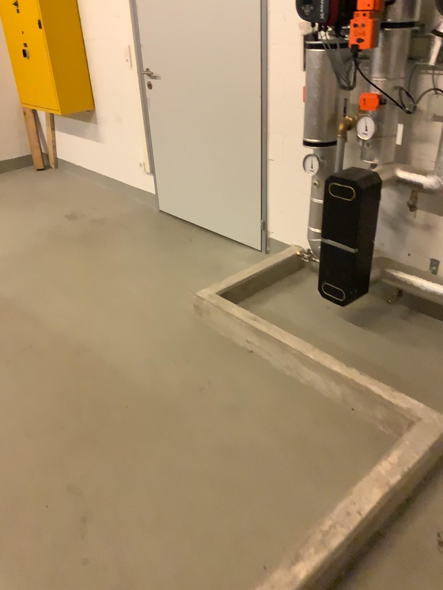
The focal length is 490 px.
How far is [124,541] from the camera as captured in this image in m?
1.51

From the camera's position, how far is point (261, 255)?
10.2ft

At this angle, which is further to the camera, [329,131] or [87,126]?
[87,126]

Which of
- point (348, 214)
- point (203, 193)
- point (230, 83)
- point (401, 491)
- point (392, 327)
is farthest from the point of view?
point (203, 193)

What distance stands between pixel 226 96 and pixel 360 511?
2375mm

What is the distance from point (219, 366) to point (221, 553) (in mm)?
875

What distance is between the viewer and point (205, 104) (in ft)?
10.2

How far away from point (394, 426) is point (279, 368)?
54 cm

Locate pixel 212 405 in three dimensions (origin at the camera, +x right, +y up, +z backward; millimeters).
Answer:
(-34, -477, -2004)

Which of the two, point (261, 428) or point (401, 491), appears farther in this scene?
point (261, 428)

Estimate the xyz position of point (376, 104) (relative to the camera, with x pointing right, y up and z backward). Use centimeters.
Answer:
(64, 76, -203)

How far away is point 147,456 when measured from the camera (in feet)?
5.87

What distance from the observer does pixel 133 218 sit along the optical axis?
382 centimetres

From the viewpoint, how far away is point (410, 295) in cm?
245

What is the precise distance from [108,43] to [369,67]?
2.33 meters

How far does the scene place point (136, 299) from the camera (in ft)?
9.02

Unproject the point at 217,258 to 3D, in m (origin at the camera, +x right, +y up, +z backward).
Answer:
(-0.02, 0.19, -3.15)

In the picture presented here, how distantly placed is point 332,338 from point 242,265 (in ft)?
2.88

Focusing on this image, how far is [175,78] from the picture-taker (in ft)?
10.6

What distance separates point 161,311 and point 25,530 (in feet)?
4.24

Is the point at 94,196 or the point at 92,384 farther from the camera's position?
the point at 94,196

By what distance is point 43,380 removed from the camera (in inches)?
86.0

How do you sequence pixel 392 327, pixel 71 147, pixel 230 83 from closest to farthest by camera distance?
1. pixel 392 327
2. pixel 230 83
3. pixel 71 147
